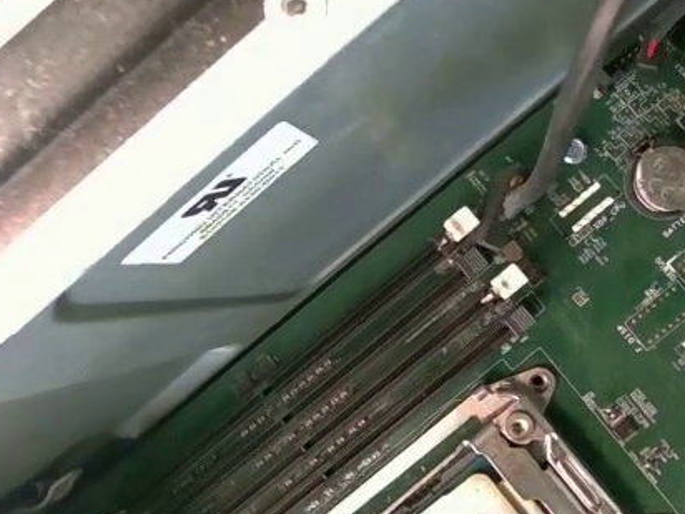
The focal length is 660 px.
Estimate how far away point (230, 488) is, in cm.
20.2
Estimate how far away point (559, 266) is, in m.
0.197
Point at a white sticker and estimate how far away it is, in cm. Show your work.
Pixel: (285, 145)
Opposite edges: (148, 264), (300, 132)
Span in the image = √((300 − 148)² + (264 − 132)²) = 201 px
Real span ≈ 3.0 cm
Depth = focal length × real span ÷ span in the image = 660 × 3.0 ÷ 201 = 9.9 cm
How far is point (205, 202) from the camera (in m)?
0.092
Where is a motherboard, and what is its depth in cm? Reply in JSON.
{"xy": [657, 365], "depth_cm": 19.3}
